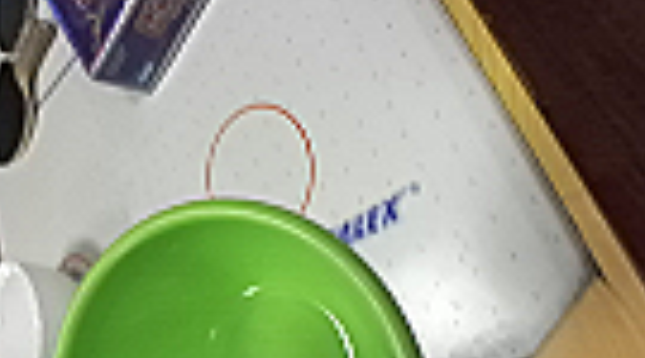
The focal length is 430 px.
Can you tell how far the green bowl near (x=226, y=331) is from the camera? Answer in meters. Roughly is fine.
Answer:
approx. 0.16 meters
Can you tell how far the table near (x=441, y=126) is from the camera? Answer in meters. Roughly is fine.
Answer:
approx. 0.28 meters
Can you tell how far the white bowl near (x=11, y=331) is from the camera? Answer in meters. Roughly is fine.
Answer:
approx. 0.54 meters
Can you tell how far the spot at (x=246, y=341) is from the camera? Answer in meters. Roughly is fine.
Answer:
approx. 0.16 meters
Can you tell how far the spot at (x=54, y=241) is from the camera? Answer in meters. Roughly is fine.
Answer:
approx. 0.61 meters
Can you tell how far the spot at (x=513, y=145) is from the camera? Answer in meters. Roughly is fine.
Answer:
approx. 0.25 meters
